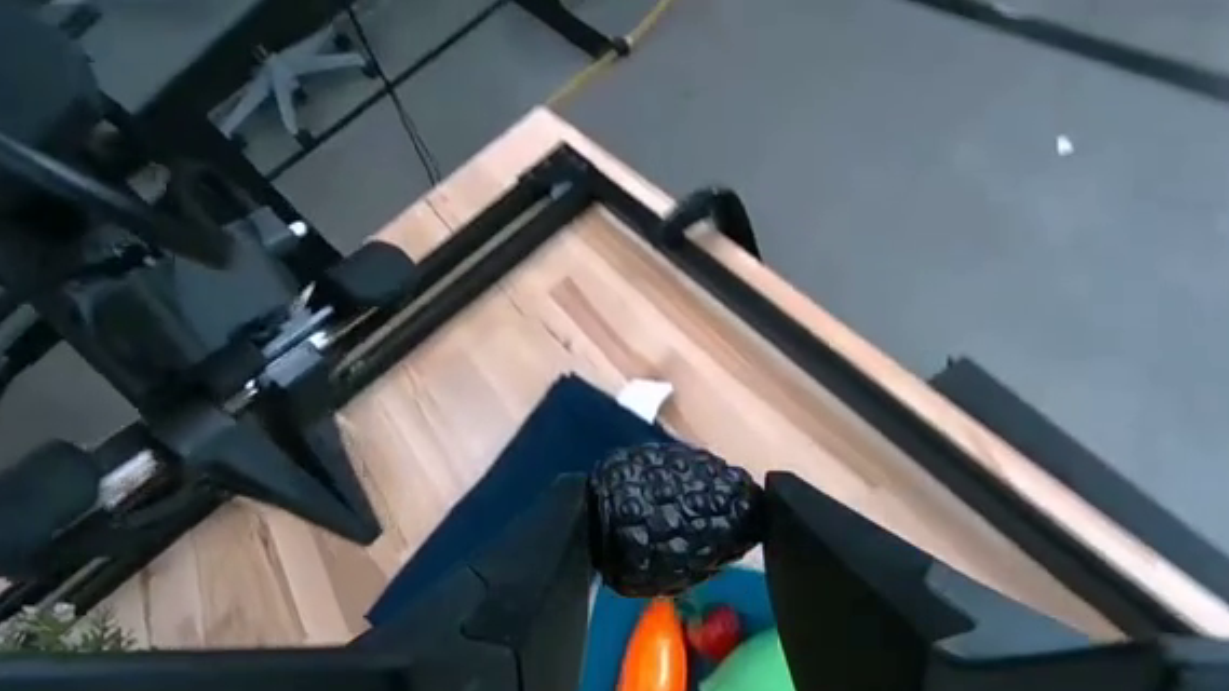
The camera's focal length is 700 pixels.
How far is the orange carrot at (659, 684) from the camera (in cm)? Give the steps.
Real span ≈ 4.0 cm
Endpoints: (616, 684), (687, 684)
Span in the image = 687 − 616 = 71 px
Depth = focal length × real span / span in the image = 700 × 4.0 / 71 = 39.4 cm
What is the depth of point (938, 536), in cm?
40.9
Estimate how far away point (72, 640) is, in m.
0.395
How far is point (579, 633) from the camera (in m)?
0.090
